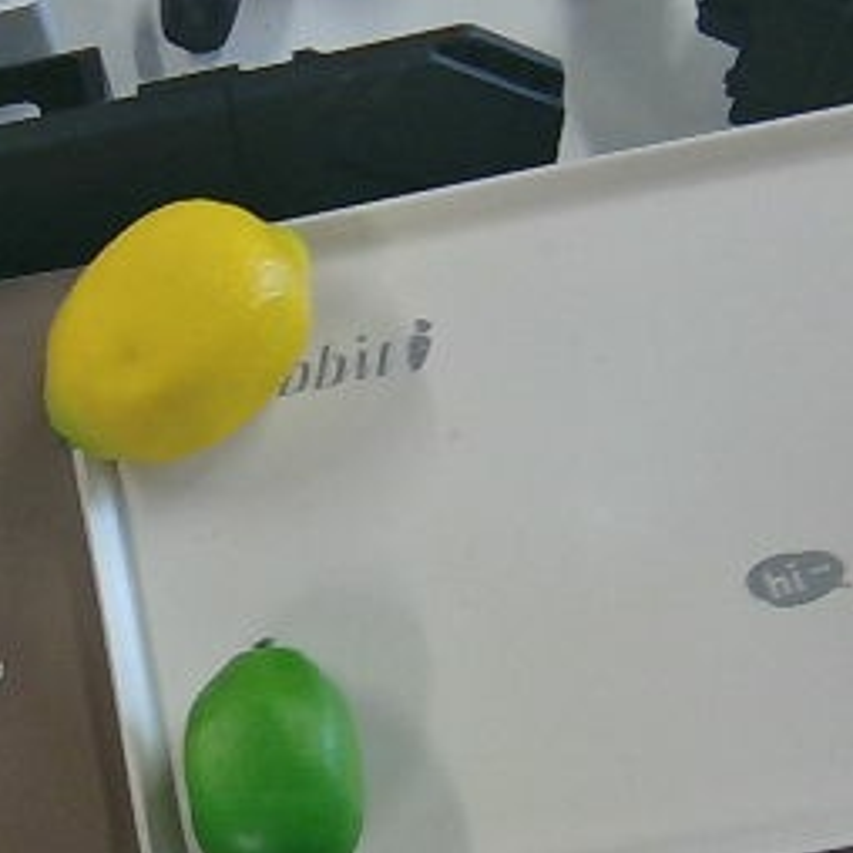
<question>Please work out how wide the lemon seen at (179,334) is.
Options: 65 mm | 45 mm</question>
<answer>65 mm</answer>
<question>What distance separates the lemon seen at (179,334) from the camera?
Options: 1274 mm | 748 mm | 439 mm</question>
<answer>439 mm</answer>
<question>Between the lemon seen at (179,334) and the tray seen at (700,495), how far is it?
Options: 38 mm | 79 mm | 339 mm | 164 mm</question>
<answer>164 mm</answer>
